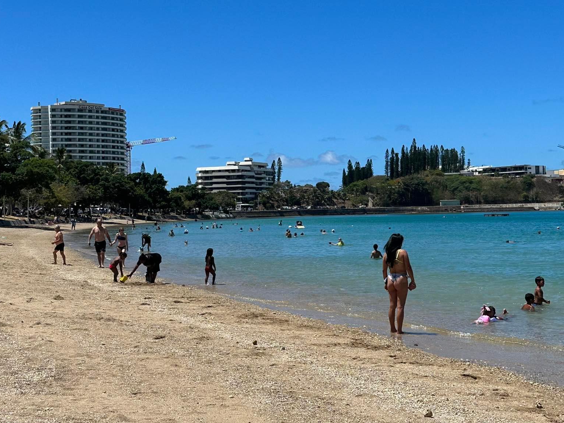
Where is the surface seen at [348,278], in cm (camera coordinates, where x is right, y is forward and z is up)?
(243, 2233, -246)

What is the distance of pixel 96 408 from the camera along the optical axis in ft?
19.2

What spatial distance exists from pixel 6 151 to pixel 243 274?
46.8 metres

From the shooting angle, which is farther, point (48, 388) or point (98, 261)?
point (98, 261)

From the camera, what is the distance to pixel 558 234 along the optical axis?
61347 mm

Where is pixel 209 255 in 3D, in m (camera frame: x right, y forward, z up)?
(-2.38, 20.38, -1.43)

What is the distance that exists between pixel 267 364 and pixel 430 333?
4.54 m

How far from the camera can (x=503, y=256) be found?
3399 centimetres

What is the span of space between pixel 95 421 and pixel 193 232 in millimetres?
69222

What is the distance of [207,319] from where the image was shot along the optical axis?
483 inches

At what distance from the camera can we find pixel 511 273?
978 inches

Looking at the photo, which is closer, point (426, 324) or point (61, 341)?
point (61, 341)

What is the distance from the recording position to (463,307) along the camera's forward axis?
15132 mm

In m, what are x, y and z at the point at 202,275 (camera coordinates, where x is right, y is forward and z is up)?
(-3.11, 24.50, -2.52)

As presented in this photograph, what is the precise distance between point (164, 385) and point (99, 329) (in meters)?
3.62

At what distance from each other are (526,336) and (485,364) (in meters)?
2.81

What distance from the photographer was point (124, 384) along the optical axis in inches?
267

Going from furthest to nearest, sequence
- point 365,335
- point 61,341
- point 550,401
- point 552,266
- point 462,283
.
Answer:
point 552,266, point 462,283, point 365,335, point 61,341, point 550,401

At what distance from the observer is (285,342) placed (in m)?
10.0

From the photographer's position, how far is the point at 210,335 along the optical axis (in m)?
10.3

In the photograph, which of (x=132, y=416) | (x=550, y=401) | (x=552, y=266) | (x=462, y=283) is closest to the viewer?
(x=132, y=416)

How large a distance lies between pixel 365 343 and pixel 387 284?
3.80 feet

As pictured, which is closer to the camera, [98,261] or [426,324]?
[426,324]
